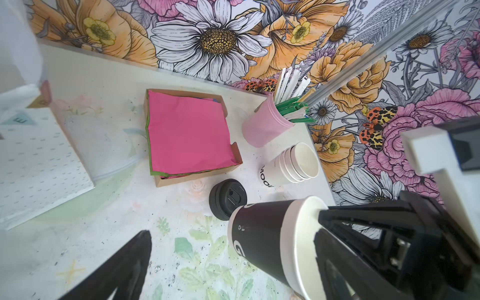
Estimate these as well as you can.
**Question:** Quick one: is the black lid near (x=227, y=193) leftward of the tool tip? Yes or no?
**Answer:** Yes

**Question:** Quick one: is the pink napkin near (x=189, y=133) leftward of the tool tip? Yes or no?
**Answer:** Yes

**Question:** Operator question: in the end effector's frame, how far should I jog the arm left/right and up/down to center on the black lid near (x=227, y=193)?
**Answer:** 0.7 in to the left / 7.3 in down

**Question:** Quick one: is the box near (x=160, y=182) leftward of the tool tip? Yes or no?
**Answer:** Yes

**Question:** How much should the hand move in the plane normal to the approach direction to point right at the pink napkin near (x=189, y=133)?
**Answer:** 4.4 in to the left / 3.0 in down

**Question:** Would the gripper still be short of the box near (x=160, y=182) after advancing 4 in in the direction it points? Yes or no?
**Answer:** Yes

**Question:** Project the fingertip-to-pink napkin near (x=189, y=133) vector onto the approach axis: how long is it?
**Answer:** About 12.6 in

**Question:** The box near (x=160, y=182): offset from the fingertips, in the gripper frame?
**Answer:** 5.9 in to the left / 5.1 in down / 8.3 in forward

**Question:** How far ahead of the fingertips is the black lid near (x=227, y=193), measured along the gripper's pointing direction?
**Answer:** About 9.7 in

